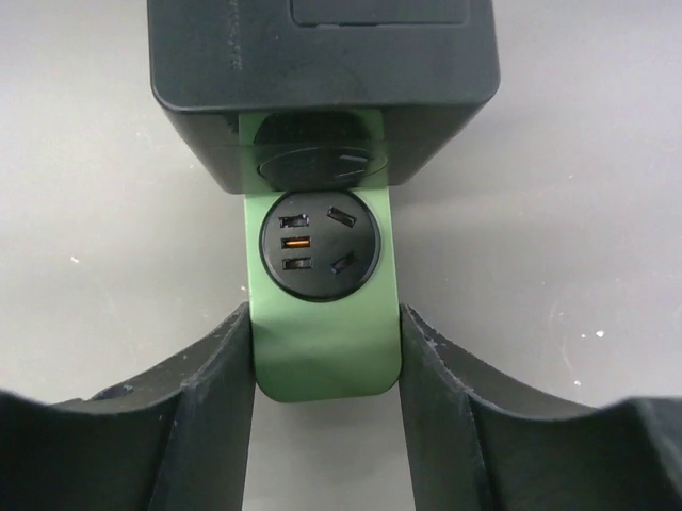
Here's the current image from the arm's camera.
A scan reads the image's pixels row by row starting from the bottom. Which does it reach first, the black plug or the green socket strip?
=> the green socket strip
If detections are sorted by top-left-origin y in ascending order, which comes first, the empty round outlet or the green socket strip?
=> the empty round outlet
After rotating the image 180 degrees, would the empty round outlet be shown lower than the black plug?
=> no
